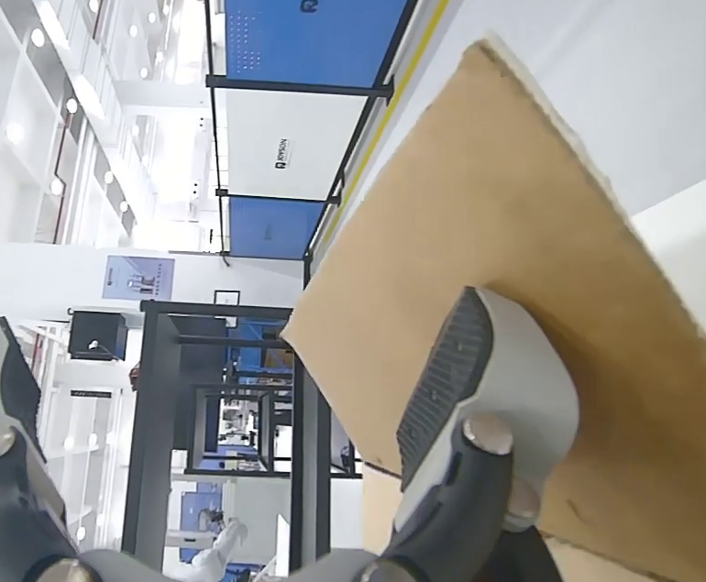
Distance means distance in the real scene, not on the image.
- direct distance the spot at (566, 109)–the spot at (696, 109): 42.5 cm
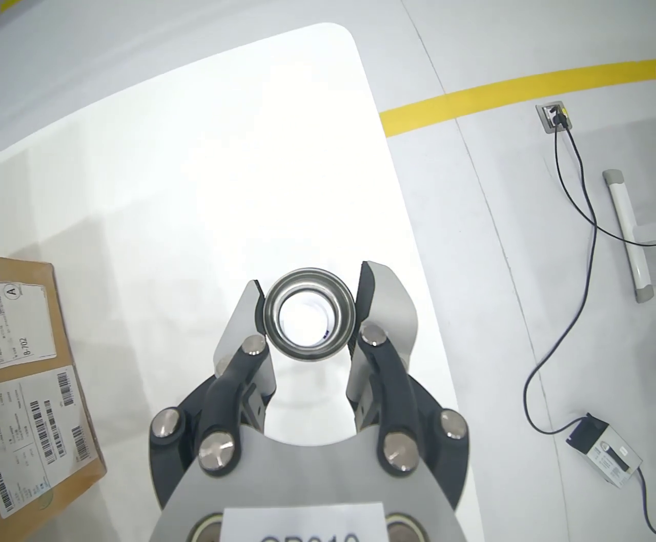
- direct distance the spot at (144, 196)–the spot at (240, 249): 11.3 cm
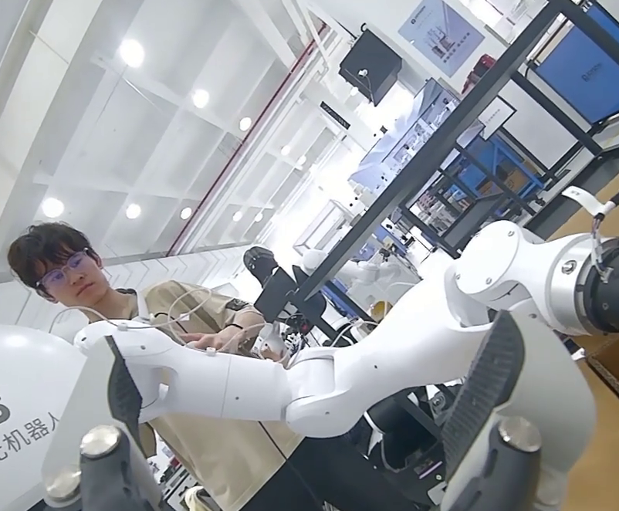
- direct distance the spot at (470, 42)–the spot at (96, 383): 425.0 cm
